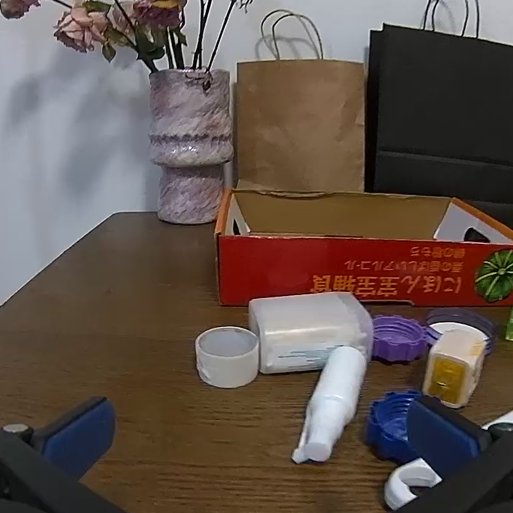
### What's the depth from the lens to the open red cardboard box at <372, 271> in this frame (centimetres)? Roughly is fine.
Around 42 centimetres.

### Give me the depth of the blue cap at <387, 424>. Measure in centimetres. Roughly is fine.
The camera is 25 centimetres from the blue cap at <387, 424>.

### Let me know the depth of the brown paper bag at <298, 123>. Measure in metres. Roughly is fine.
That's 0.68 metres.

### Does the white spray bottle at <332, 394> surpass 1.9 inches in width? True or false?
false

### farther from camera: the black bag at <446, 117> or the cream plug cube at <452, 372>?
The black bag, it's more distant.

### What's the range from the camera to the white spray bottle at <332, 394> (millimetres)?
266 millimetres, roughly.

